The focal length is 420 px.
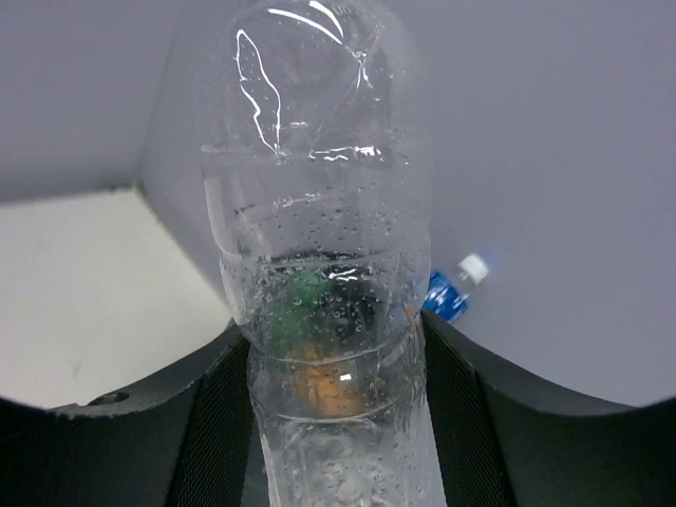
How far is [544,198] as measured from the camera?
0.424 meters

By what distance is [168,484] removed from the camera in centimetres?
6.7

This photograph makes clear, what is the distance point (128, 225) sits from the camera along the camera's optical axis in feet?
2.337

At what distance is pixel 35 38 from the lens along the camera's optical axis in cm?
54.1

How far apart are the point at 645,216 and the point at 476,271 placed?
0.554 feet

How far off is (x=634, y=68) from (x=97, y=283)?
0.700m

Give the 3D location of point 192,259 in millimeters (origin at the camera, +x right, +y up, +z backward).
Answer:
(-272, 1, -732)

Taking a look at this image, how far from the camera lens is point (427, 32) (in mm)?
453

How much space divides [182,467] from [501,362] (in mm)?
67

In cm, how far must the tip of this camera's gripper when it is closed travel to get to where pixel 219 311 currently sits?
57.9

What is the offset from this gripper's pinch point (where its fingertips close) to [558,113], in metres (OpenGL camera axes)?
(0.208, 0.161, -0.252)

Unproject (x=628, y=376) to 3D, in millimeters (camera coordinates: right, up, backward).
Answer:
(286, -118, -416)

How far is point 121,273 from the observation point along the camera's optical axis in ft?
2.106

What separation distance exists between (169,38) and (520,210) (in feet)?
1.980

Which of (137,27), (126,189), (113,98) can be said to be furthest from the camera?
(126,189)

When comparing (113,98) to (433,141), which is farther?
(113,98)

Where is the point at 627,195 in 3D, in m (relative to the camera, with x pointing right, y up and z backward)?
(0.263, 0.060, -0.384)

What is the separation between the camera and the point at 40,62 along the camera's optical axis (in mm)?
565

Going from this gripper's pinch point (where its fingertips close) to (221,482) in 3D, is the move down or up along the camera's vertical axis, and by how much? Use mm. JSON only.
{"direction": "down", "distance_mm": 32}

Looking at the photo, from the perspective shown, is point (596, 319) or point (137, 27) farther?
point (137, 27)

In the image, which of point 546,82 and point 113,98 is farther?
point 113,98

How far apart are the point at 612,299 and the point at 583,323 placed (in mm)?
38

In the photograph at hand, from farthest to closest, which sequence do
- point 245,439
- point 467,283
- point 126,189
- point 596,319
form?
point 126,189 > point 467,283 > point 596,319 > point 245,439

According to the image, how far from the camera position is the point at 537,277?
445mm

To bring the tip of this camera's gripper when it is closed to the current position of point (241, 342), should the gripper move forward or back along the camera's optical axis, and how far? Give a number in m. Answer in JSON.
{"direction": "back", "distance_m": 0.038}

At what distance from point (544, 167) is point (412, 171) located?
13.9 centimetres

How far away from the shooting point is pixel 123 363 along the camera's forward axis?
1.796 ft
